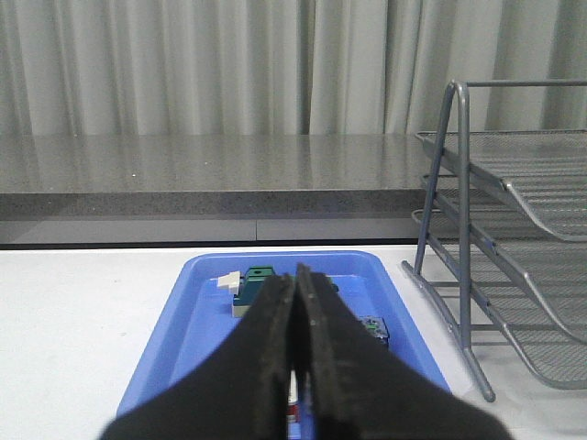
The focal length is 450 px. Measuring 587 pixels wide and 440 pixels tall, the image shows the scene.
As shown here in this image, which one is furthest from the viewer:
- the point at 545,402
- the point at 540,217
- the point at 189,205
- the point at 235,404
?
the point at 189,205

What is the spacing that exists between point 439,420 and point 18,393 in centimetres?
46.1

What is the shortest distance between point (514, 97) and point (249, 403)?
1.431 metres

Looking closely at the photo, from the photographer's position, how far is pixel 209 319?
517mm

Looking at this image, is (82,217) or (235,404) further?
(82,217)

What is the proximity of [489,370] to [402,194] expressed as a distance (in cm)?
32.3

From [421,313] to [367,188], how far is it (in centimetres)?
23.9

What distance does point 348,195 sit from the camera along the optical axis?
2.328 ft

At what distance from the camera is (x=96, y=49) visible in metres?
1.229

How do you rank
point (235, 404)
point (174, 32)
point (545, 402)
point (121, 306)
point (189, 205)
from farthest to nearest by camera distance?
point (174, 32) → point (189, 205) → point (121, 306) → point (545, 402) → point (235, 404)

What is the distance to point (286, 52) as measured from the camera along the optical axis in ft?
4.005

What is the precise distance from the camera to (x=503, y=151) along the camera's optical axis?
2.078 ft

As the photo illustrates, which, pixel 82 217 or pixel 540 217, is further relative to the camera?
pixel 82 217

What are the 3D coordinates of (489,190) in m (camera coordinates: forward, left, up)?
(0.405, -0.175, 0.008)

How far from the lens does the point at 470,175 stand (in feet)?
1.434

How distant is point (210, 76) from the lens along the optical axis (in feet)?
4.084

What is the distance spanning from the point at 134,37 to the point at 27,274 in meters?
0.774

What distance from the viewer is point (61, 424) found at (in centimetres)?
37.2

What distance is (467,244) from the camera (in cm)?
43.1

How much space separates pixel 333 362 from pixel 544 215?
0.366 m

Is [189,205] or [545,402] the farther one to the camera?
[189,205]

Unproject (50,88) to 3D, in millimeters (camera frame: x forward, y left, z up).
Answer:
(1241, 665, 304)

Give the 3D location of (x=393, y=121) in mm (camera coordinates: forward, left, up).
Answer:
(1276, -282, 222)
